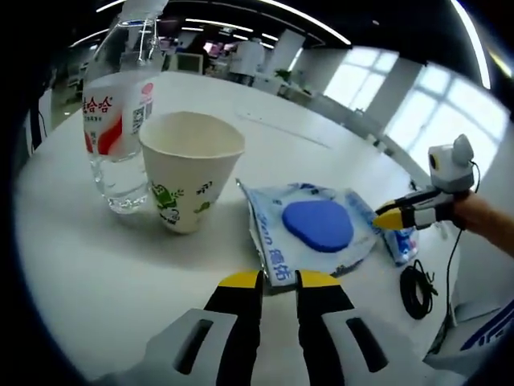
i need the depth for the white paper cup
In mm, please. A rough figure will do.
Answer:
74
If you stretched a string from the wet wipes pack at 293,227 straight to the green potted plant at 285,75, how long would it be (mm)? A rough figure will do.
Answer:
3723
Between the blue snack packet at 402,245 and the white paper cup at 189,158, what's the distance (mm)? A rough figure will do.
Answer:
349
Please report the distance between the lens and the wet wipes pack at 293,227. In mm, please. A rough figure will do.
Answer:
171
